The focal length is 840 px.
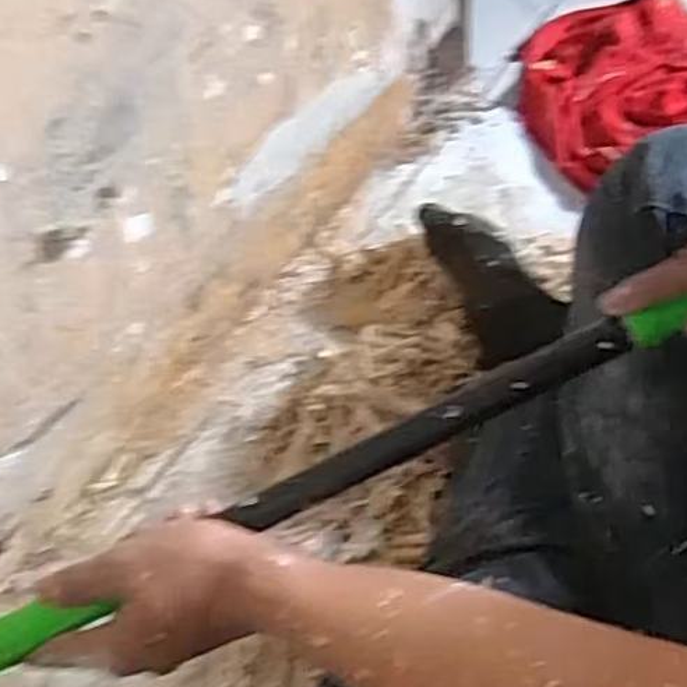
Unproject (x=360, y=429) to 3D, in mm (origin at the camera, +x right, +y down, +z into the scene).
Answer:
(14, 66, 628)

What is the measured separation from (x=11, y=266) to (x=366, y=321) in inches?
13.16

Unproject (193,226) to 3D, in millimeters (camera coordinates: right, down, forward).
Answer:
(-114, -87, 658)

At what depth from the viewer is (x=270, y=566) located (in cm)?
41.5

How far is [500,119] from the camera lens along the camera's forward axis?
3.166 ft

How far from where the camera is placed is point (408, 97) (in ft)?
3.090

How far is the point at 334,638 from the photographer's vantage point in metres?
0.380

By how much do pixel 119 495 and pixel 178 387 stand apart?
10.4 cm

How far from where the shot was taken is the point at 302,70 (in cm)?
70.7

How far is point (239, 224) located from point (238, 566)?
14.00 inches

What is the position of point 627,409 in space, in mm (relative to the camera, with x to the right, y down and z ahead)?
(179, 43, 522)

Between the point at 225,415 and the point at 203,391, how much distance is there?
3.0cm

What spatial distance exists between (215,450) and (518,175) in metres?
0.449

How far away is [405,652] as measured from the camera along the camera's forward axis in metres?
0.357

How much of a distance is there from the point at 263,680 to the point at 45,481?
21.3cm

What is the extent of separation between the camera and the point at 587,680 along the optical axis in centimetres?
31.5

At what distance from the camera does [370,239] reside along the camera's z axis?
84.4cm

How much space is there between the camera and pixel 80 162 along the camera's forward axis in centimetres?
52.9
